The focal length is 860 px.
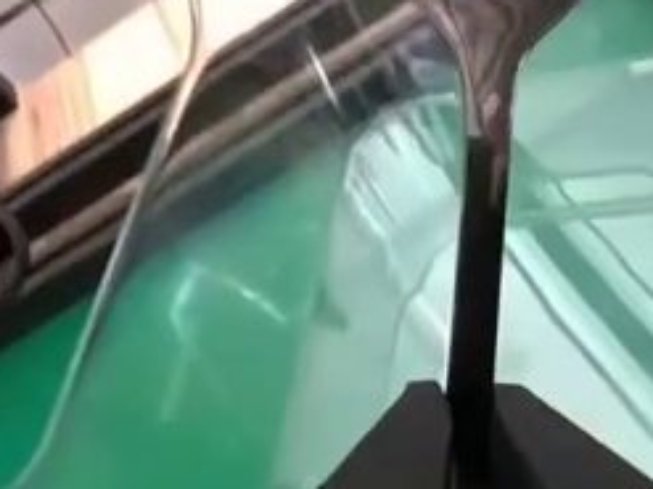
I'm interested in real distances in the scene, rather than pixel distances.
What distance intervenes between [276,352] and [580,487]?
0.245m

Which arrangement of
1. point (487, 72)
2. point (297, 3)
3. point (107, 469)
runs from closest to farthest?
point (487, 72), point (107, 469), point (297, 3)

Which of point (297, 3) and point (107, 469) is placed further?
point (297, 3)

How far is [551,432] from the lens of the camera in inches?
3.41

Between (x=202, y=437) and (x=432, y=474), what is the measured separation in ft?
0.782

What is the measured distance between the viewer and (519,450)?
0.084 m

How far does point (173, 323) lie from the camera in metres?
0.344

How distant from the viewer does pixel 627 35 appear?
33.1cm

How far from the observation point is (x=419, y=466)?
0.079 meters

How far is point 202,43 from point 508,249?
0.212 m

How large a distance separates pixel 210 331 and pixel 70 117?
0.597ft

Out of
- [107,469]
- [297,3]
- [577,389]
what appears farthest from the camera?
[297,3]

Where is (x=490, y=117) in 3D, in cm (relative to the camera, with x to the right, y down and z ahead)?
(1.9, -1.4, 9.7)

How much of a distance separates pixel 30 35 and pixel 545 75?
234.6 centimetres

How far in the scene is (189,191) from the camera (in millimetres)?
368

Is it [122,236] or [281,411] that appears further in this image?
[122,236]

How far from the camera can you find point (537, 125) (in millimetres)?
328

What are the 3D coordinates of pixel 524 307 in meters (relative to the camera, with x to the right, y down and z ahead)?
(0.066, 0.021, 0.281)

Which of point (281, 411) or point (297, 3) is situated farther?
point (297, 3)

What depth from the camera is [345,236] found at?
333 millimetres

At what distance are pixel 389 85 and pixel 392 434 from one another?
287mm

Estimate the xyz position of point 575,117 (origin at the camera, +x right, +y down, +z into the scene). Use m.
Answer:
(0.094, -0.048, 0.321)

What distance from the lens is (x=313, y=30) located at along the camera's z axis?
1.249 ft
